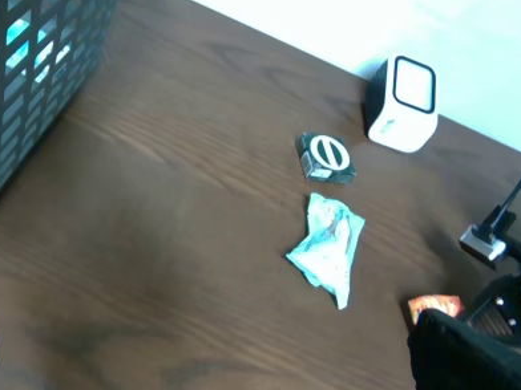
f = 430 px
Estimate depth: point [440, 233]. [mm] Around 616 mm
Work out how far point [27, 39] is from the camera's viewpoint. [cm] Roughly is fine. Around 24 cm
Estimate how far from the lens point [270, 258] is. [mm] Around 471 mm
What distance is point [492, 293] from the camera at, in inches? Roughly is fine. Around 18 in
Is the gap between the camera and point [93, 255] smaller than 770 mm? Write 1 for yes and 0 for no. 1
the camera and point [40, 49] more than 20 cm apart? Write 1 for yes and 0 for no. 1
